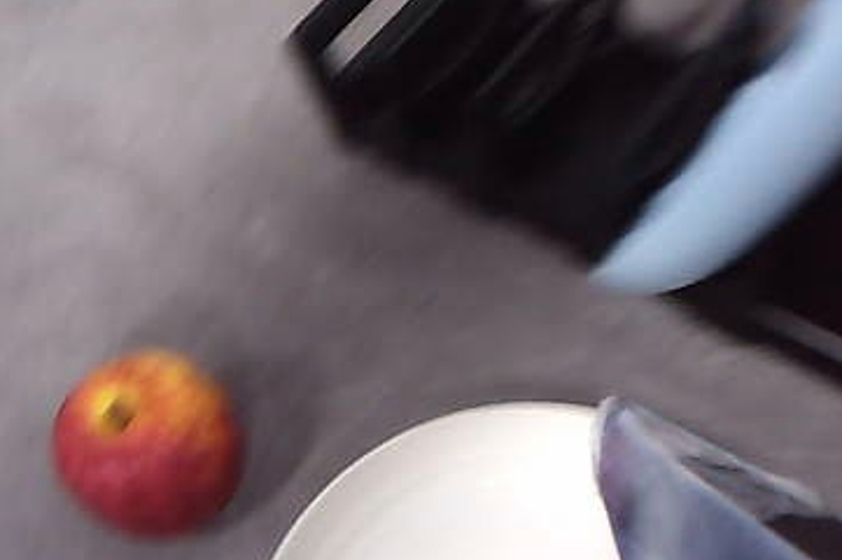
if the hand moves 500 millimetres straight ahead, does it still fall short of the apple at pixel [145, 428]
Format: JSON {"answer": false}
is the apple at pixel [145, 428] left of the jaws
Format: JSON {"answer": true}
